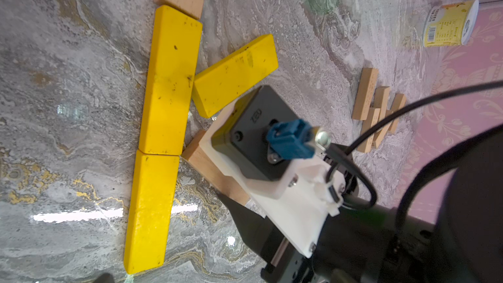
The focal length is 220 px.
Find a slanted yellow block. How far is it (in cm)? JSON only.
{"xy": [156, 167], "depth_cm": 16.2}
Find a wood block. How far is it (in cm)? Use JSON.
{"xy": [369, 72], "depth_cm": 33.9}
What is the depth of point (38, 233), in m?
0.141
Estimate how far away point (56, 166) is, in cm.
13.8
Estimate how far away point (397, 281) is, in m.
0.115
